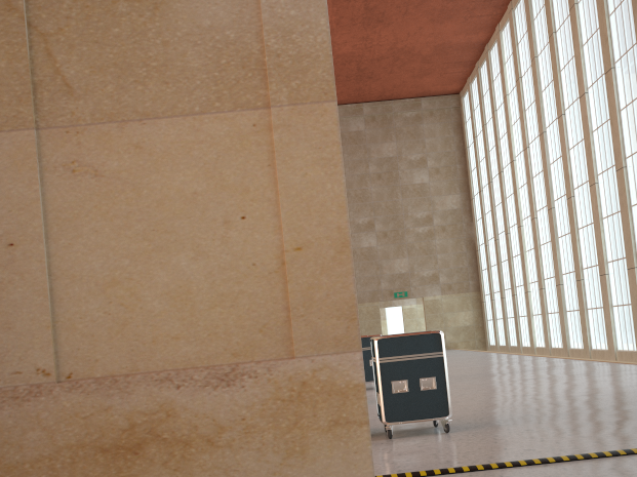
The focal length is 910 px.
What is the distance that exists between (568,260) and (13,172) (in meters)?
34.7

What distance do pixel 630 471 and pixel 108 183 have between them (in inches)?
220

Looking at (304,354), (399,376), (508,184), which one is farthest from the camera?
(508,184)

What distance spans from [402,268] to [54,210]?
54574 millimetres

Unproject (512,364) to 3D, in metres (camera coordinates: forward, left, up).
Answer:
(31.74, -6.87, -4.47)

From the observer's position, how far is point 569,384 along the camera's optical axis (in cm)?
2025

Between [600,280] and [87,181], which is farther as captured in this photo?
[600,280]

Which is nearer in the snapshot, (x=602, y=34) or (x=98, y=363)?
(x=98, y=363)

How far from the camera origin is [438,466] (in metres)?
10.2

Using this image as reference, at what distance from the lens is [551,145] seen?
4072 centimetres

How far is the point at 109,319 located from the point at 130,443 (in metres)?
1.01

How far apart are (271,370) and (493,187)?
4849 centimetres

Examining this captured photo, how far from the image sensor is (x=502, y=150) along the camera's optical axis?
5123 cm

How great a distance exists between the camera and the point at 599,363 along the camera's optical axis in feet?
88.6

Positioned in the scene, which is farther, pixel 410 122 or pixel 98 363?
pixel 410 122

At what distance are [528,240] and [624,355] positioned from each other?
47.3ft

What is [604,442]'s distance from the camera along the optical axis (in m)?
10.7

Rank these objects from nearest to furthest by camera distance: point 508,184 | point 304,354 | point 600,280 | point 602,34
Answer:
point 304,354
point 602,34
point 600,280
point 508,184

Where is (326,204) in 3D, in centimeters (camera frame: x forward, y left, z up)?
(746, -7, 27)

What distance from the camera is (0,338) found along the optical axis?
735 cm

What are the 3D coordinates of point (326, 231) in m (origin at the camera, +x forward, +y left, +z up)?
(7.43, -0.07, 0.06)

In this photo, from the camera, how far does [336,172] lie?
24.6 feet

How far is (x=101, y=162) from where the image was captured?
24.7 feet
